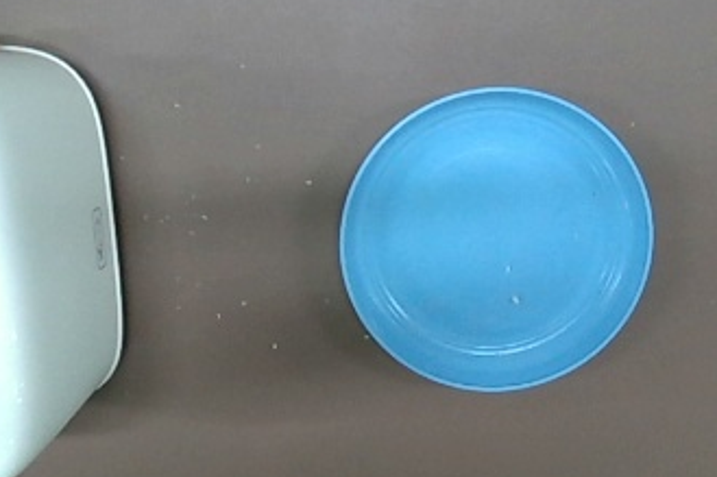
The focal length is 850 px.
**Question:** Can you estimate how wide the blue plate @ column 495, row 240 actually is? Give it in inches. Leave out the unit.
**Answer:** 7.8

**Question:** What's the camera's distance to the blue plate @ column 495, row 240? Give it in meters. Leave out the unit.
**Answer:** 0.551

